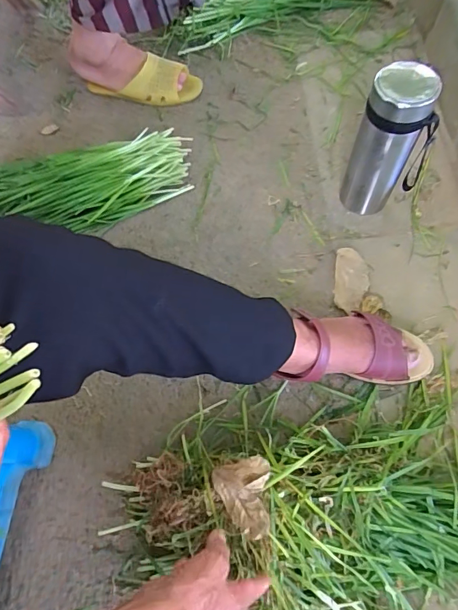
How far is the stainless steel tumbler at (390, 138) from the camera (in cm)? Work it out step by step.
Edges: (414, 60), (366, 215)
Real size ≈ 25.0 cm
Size in pixels = √((414 − 366)² + (215 − 60)²) = 162 px
Focal length ≈ 430 px
Distance from the camera = focal length × real size ÷ size in pixels = 430 × 25.0 ÷ 162 = 66.4 cm
